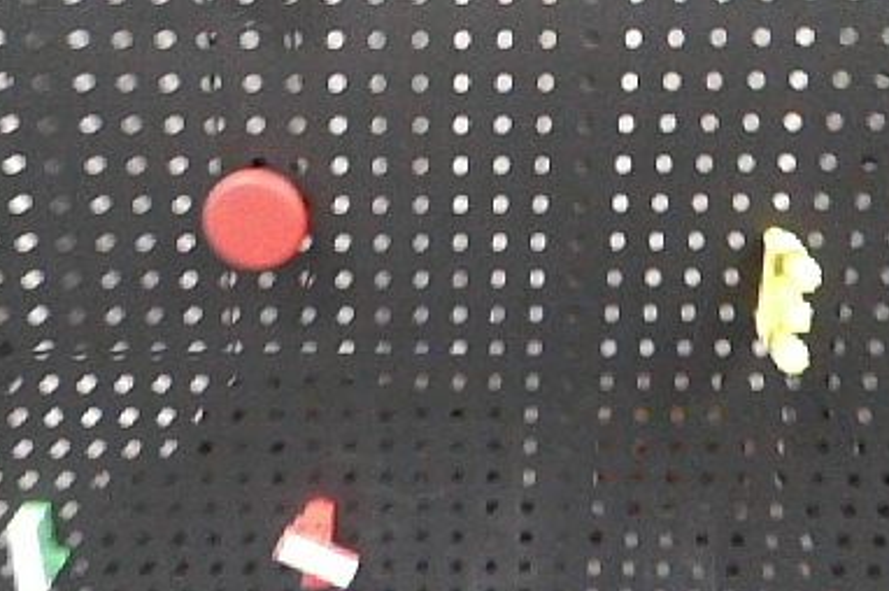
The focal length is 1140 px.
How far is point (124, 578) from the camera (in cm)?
53.5
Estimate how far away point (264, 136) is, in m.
0.441
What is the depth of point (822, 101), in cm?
43.9
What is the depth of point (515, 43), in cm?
42.8
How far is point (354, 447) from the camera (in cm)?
50.5
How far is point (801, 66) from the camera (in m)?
0.432
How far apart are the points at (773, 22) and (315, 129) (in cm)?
17.6
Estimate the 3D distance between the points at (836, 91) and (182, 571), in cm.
34.7
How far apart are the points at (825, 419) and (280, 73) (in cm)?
27.2
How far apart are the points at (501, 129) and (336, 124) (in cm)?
6.4
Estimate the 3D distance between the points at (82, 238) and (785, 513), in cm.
32.6
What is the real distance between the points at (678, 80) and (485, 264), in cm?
10.3
